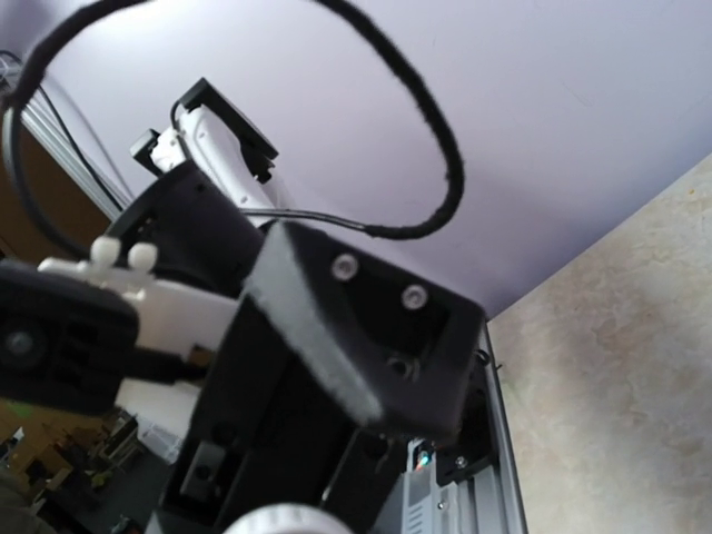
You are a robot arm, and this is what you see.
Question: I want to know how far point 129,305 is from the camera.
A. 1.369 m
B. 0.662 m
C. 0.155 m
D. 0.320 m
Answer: C. 0.155 m

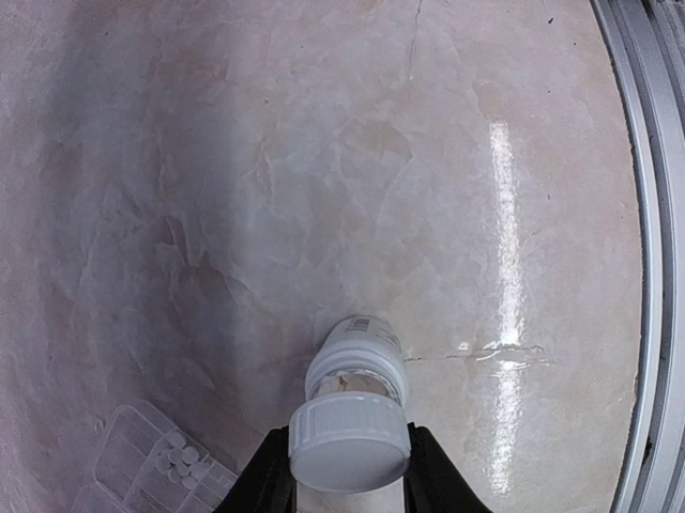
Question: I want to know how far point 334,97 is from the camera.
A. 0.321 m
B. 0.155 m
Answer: B. 0.155 m

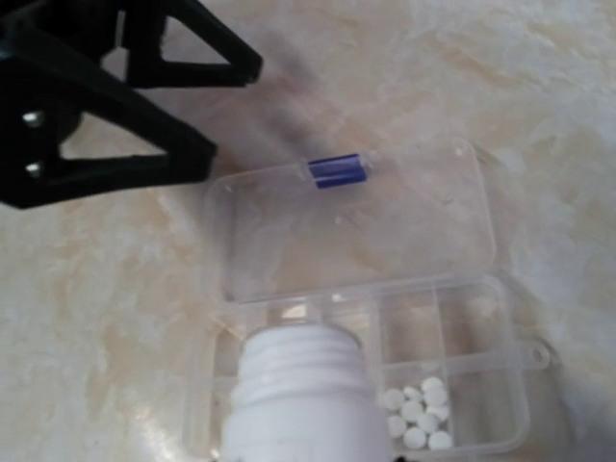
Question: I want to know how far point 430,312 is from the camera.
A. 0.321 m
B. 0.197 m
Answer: B. 0.197 m

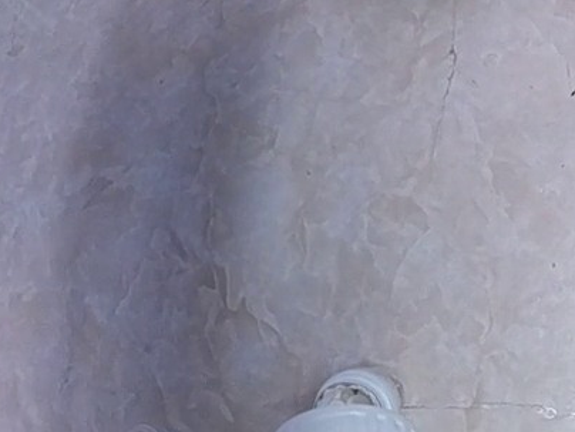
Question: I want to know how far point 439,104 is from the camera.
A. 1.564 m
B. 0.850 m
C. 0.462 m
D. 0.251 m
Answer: D. 0.251 m

